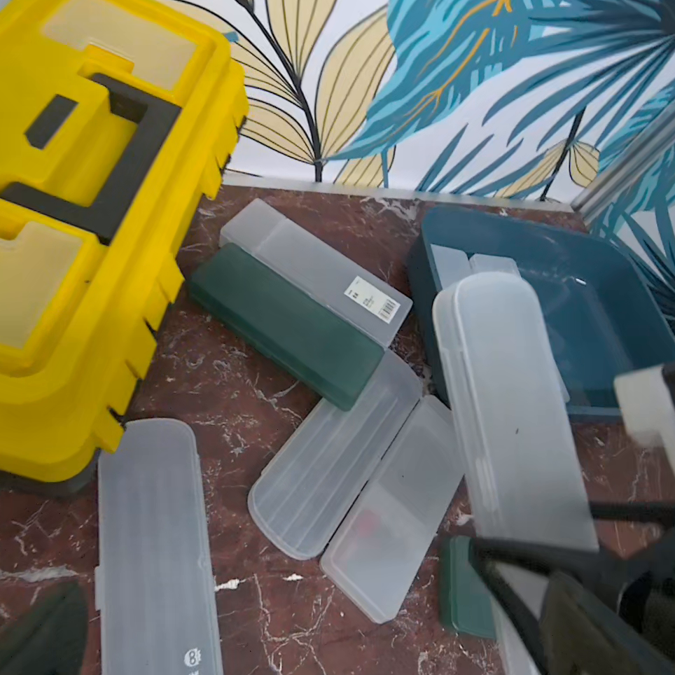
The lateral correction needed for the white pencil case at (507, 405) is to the right.
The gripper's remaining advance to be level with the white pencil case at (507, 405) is 15.7cm.
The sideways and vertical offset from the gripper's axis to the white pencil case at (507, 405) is 11.0cm to the right and 6.9cm down.
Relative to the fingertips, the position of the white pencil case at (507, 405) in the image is higher.
